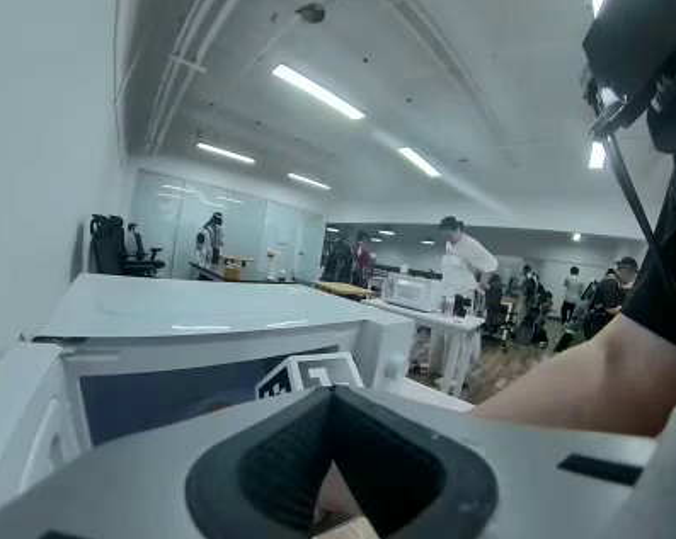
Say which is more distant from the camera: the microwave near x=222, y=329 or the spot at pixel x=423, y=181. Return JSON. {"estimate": "spot at pixel x=423, y=181"}
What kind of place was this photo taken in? A large indoor workspace
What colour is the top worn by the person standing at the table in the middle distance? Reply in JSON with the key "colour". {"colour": "white"}
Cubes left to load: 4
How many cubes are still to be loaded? There are 4 cubes still to be loaded.
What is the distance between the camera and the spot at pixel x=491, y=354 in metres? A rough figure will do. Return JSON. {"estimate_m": 3.3}
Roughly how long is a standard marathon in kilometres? About 42 kilometres
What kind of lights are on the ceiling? Long, bright white strip lights
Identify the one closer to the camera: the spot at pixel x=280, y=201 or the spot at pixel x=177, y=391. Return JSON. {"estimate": "spot at pixel x=177, y=391"}
